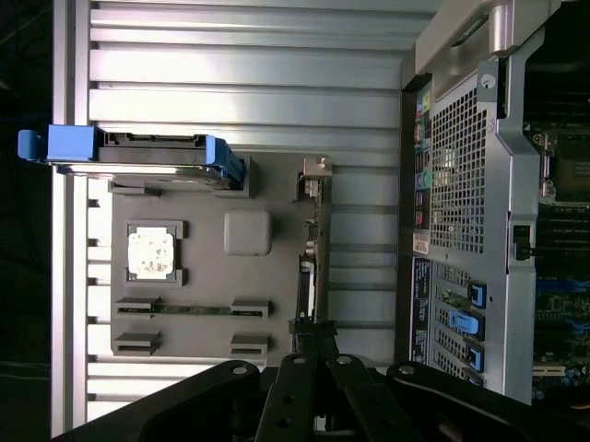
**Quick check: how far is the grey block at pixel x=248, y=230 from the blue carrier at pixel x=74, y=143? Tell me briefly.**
Roughly 113 millimetres.

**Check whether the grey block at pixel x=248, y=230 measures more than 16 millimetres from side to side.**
Yep

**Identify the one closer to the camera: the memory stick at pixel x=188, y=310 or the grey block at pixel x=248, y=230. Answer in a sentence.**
The grey block is nearer.

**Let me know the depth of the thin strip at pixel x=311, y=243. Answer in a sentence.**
I'd estimate 297 millimetres.

